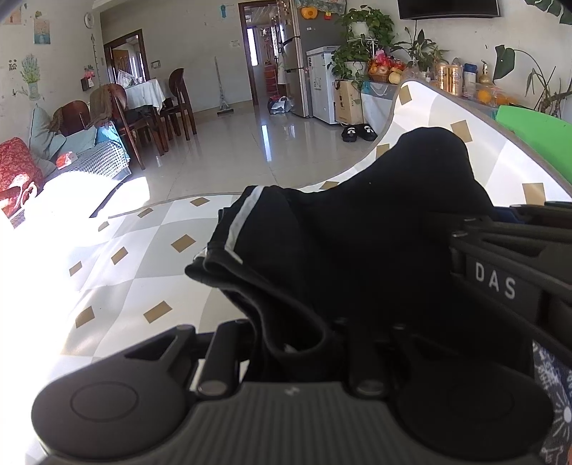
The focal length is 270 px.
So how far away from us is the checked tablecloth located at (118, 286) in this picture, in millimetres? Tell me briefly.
431 mm from the camera.
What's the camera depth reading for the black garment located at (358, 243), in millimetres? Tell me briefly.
Maybe 168 mm.
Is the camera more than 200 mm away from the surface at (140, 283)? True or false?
true
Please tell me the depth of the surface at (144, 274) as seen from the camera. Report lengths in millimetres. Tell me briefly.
450 mm, roughly.
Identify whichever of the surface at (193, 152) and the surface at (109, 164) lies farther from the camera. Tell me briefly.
The surface at (193, 152) sits farther back.
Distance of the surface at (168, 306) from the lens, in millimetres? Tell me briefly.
The camera is 373 mm from the surface at (168, 306).
